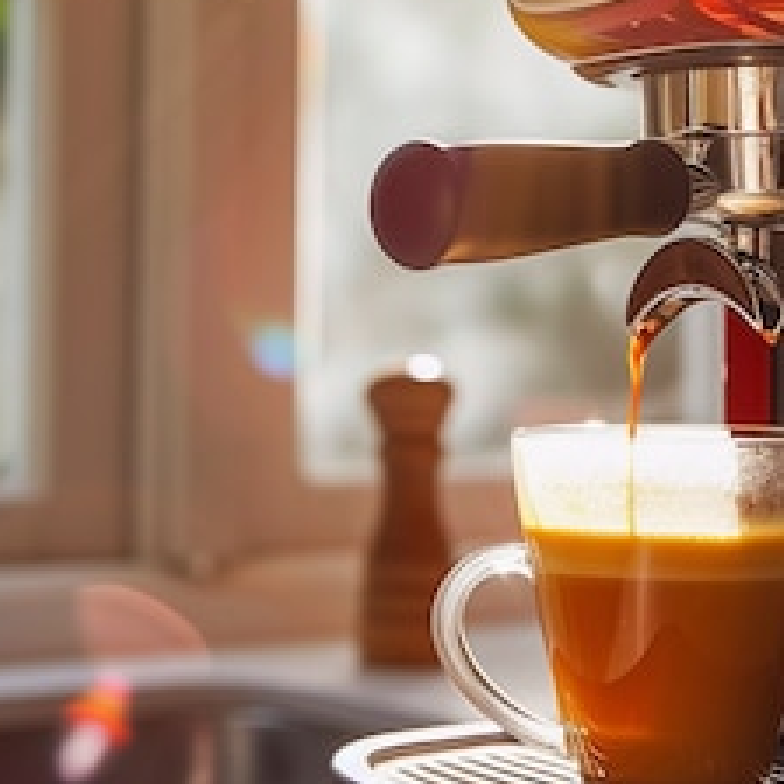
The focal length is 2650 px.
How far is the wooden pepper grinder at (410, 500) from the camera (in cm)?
141.3
